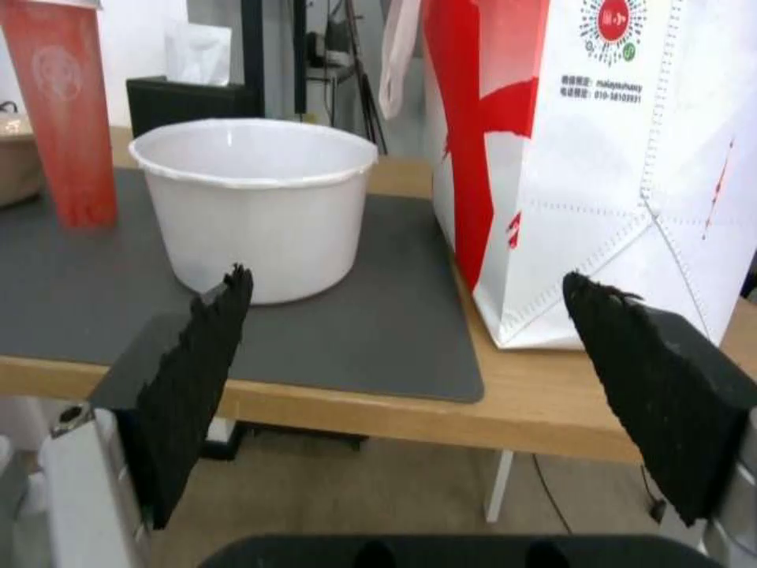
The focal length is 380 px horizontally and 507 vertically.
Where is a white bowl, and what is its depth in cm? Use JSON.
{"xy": [259, 194], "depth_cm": 29.3}
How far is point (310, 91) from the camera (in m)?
1.822
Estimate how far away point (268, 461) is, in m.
1.205
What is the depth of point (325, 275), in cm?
36.1
